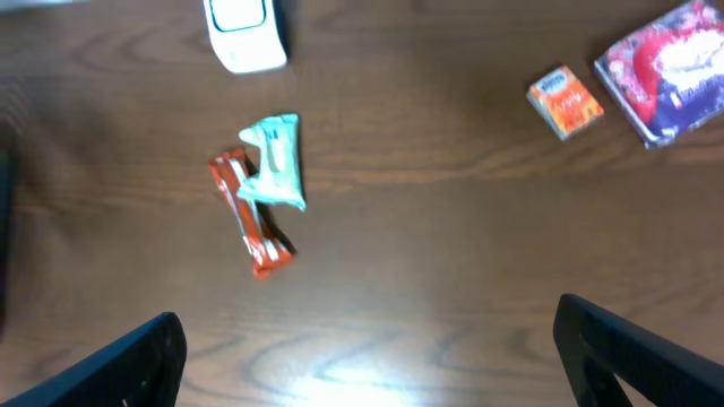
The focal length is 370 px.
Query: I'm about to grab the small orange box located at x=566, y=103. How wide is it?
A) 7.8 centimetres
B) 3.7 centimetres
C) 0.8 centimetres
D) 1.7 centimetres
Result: A)
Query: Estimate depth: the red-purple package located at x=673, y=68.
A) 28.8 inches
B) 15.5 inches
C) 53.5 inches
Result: B)
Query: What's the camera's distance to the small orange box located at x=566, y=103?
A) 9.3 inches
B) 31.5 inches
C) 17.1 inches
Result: C)
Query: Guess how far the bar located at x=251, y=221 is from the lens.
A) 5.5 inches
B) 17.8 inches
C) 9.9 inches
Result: B)
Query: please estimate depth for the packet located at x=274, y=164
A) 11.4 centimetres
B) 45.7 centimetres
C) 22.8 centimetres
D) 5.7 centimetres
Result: B)
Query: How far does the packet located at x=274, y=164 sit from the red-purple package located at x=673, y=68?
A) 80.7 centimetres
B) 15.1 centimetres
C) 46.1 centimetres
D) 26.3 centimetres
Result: C)
